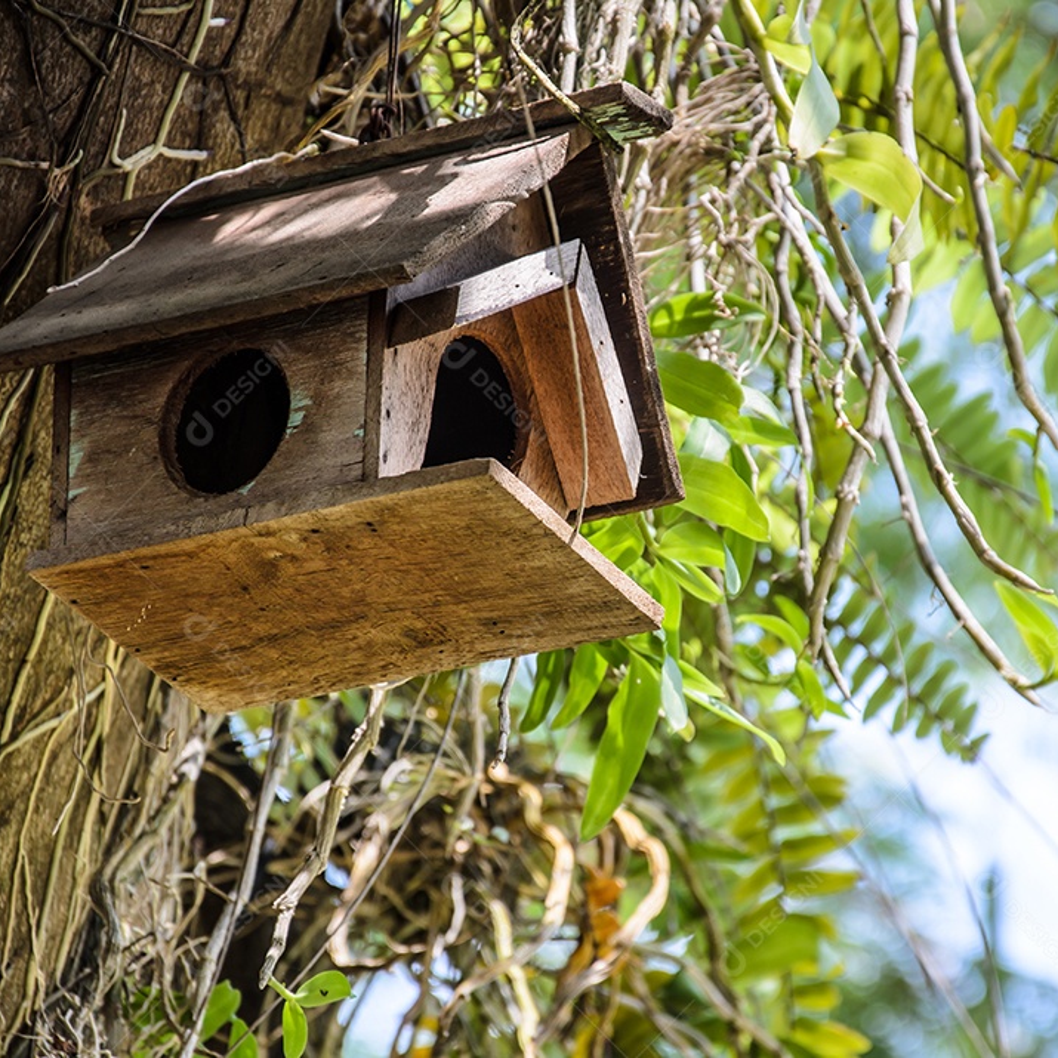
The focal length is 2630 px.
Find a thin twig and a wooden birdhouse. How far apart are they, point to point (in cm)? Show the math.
Thin twig: pixel (327, 824), depth ≈ 105.8 cm
Wooden birdhouse: pixel (358, 412), depth ≈ 90.3 cm
Gap across the image ≈ 16.2 cm
Depth gap = 105.8 - 90.3 = 15.5 cm
Straight-line distance = √(gap across the image² + depth gap²) = √(16.2² + 15.5²) = 22.4 cm
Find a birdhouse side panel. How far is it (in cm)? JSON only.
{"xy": [215, 426], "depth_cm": 99.9}
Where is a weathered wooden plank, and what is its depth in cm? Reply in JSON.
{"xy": [352, 591], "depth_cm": 93.4}
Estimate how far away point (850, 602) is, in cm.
139.5
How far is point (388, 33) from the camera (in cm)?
119.0
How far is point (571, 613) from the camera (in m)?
0.95
